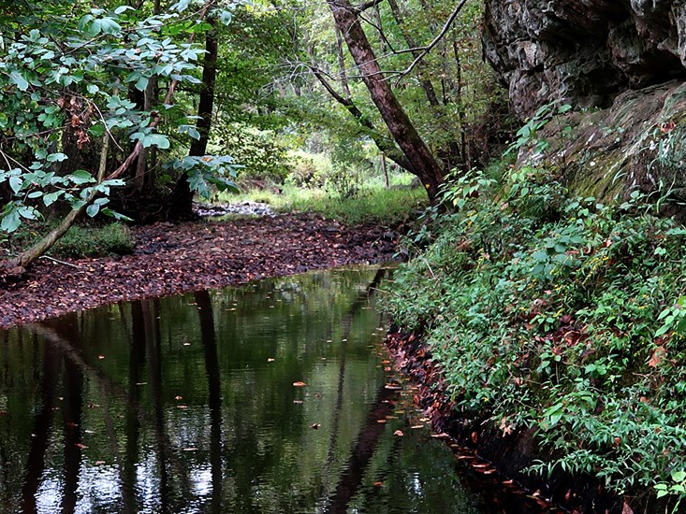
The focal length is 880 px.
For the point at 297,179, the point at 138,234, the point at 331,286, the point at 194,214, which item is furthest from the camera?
the point at 297,179

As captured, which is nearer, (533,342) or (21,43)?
(21,43)

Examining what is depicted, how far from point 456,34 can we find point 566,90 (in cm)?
555

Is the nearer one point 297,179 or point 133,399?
point 133,399

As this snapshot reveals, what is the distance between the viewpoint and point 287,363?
10856 mm

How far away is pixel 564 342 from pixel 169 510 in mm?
3226

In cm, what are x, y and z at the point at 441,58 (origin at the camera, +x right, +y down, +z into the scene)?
(191, -390, 1682)

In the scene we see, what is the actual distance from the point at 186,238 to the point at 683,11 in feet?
44.5

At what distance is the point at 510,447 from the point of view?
23.3 feet

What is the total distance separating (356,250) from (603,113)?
33.4 ft

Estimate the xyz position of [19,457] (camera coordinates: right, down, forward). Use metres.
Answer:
(-2.76, 1.67, 7.72)

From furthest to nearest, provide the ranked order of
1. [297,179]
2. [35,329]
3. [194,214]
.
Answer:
[297,179] → [194,214] → [35,329]

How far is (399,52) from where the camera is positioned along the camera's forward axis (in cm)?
1500

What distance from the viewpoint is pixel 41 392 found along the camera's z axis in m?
9.58

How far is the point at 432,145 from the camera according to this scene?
1732 cm

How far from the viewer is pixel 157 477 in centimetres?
738

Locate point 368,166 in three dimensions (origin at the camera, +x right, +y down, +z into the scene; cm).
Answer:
(76, -282, 2670)

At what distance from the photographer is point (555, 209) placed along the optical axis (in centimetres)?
934

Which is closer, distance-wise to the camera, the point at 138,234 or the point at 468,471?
the point at 468,471

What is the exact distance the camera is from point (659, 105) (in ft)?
29.0

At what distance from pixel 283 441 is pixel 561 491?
107 inches

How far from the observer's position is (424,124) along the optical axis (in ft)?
56.6

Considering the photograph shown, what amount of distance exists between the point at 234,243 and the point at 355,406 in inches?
438
